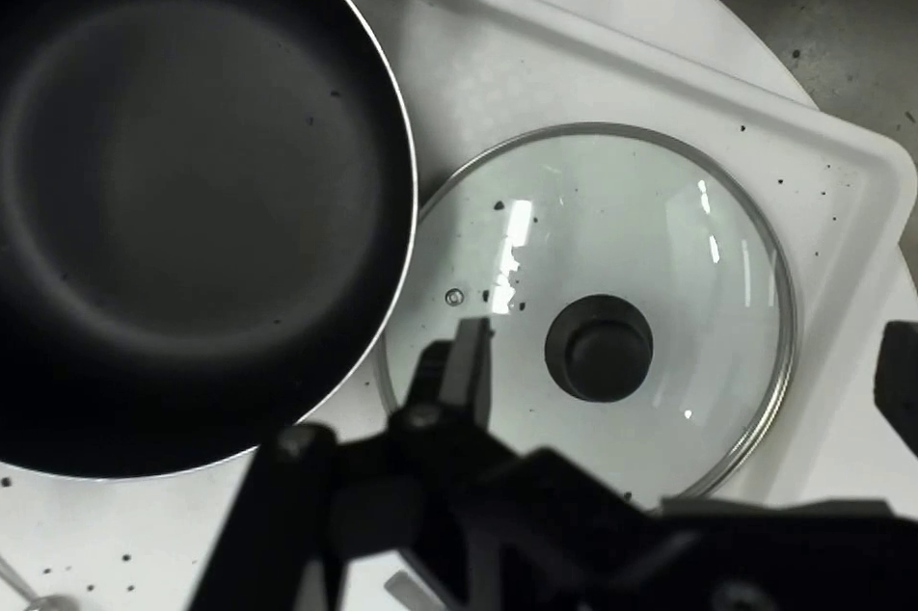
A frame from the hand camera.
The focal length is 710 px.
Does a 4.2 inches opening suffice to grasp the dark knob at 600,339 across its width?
Yes.
